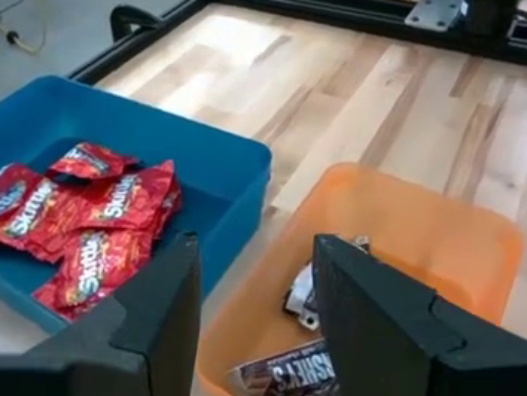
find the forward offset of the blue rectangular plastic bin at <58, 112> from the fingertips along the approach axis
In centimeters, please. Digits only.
37.1
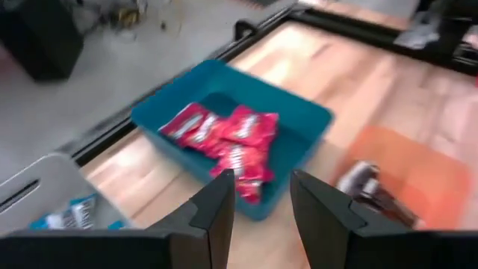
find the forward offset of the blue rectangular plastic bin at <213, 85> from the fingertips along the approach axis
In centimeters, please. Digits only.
38.5
